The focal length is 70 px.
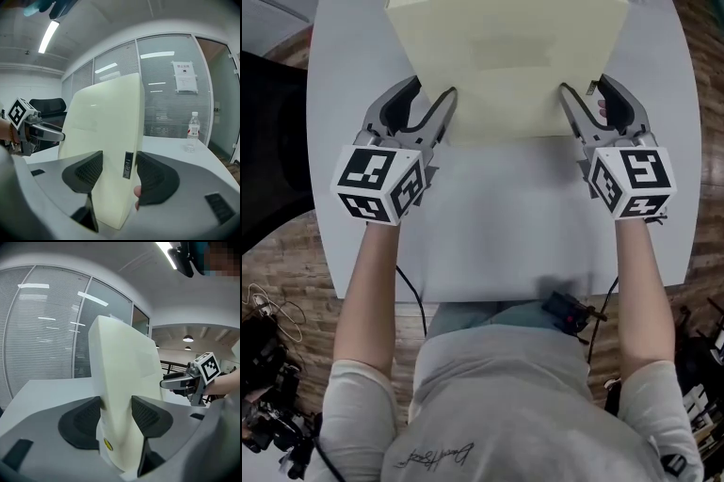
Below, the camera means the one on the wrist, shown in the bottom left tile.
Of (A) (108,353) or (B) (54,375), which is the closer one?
(A) (108,353)

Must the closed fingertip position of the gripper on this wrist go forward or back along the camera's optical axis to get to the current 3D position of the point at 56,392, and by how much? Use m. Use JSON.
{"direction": "forward", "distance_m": 0.195}

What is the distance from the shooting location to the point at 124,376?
0.113 m

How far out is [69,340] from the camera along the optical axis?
2.689 ft

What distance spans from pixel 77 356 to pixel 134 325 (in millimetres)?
1545

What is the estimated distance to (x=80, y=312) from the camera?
83.0 cm

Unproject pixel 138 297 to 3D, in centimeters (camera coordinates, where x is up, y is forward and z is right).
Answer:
(180.8, 157.6, 54.1)

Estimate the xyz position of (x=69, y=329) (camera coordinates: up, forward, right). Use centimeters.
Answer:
(45.0, 78.9, -68.4)

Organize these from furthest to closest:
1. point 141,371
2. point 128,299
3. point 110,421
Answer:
point 128,299 > point 141,371 > point 110,421

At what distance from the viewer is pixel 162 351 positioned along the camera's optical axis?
3875 mm

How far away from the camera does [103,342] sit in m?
0.101

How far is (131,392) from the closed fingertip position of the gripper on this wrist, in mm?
17

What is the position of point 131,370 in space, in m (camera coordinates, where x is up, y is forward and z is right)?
(-0.015, 0.125, 0.021)

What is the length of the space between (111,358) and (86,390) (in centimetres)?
40.6

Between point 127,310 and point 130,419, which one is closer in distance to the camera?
point 130,419

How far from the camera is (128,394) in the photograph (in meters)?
0.111

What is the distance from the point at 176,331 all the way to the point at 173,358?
172.3 centimetres

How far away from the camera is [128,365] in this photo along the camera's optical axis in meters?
0.122

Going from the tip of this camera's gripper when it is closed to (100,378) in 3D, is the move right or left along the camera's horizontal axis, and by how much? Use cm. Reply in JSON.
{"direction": "left", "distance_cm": 3.0}

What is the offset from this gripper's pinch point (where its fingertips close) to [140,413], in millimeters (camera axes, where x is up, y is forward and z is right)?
(-11, -34, 23)

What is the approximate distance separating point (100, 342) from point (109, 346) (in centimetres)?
1.5

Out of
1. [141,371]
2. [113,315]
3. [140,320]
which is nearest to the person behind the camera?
[141,371]

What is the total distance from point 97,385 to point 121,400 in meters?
0.044

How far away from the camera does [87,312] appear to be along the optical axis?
891 millimetres

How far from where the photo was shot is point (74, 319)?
79.8cm

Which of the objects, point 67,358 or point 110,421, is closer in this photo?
point 110,421

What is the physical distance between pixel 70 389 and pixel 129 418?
428 millimetres
